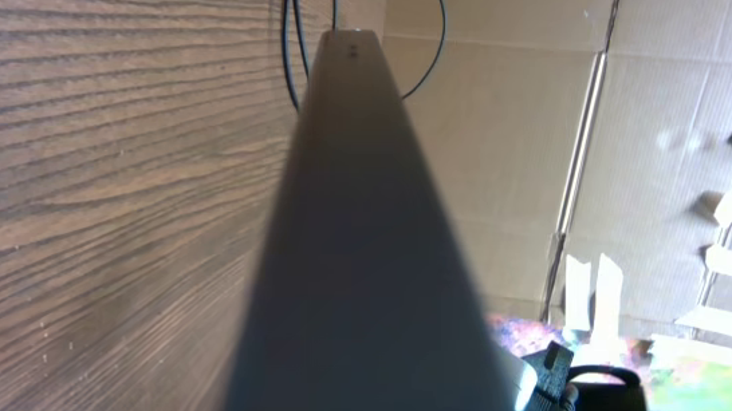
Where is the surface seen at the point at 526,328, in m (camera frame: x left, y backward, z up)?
(-0.387, -1.071, -0.299)

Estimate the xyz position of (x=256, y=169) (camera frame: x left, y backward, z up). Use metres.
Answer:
(0.090, -0.355, 0.030)

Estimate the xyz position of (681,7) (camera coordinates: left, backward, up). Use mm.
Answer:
(-588, -813, 370)

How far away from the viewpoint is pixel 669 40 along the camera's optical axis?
831mm

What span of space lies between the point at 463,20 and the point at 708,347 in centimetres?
90.3

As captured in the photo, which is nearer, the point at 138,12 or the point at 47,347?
the point at 47,347

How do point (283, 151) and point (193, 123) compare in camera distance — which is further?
point (283, 151)

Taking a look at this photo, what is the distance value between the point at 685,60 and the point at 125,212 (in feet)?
3.293

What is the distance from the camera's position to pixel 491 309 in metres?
1.052

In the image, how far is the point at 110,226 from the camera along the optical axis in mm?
198

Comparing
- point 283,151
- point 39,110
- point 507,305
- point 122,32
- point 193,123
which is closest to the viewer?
point 39,110

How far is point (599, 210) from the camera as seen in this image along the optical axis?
94.7 cm

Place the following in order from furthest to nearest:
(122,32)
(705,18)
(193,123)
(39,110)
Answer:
(705,18) > (193,123) > (122,32) > (39,110)

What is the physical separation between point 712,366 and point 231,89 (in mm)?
1210

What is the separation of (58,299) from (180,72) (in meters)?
0.128

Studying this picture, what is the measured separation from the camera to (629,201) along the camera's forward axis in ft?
3.057

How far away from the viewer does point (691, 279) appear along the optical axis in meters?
0.959

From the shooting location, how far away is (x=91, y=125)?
17.7 centimetres

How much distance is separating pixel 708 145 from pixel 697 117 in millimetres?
62

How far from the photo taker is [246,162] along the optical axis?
13.10 inches

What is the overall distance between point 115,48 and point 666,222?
1062 millimetres

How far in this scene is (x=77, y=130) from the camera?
171 mm

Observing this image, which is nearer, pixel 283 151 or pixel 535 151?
pixel 283 151
